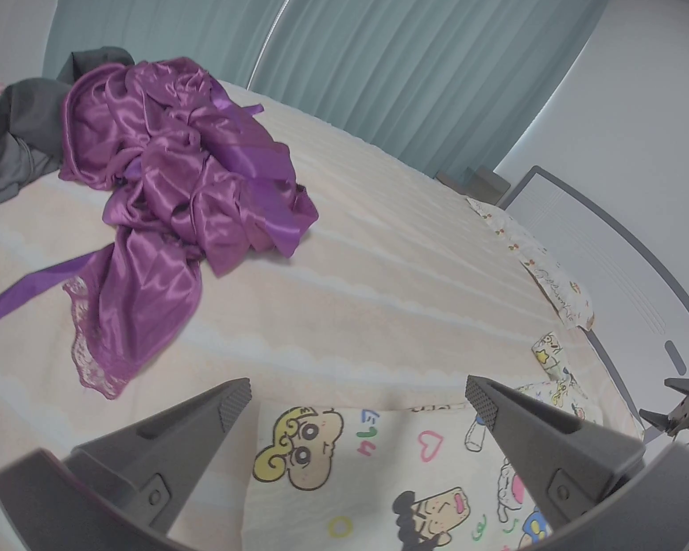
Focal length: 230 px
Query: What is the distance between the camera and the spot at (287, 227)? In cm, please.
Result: 16.2cm
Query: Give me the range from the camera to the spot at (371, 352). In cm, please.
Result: 16.0cm
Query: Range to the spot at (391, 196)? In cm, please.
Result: 46.8cm
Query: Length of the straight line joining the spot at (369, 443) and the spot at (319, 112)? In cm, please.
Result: 135.5cm
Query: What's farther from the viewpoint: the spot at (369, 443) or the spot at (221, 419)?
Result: The spot at (369, 443)
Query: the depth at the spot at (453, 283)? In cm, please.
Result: 31.0cm
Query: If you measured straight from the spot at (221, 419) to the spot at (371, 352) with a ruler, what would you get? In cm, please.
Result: 10.9cm
